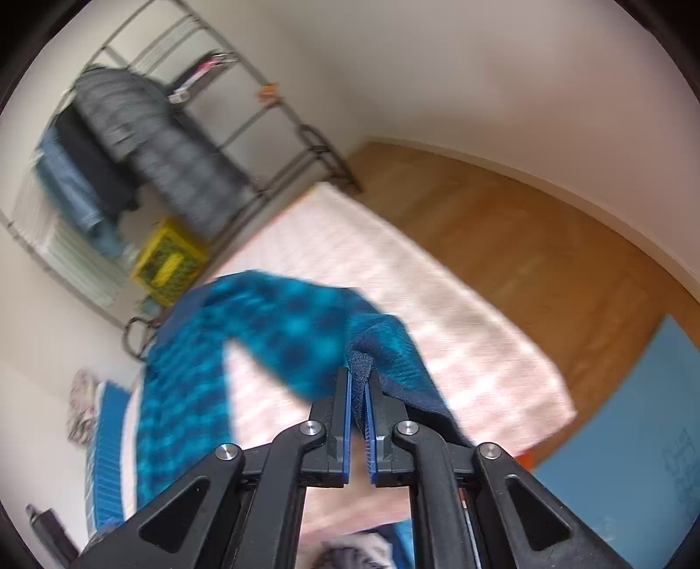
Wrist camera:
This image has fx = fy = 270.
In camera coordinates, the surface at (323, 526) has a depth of 18.5 cm.
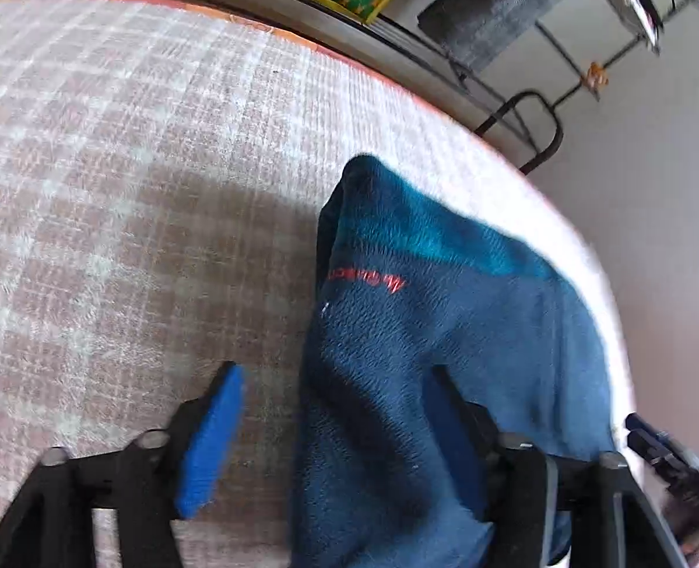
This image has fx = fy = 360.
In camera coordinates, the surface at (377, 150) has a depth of 30.4 cm.
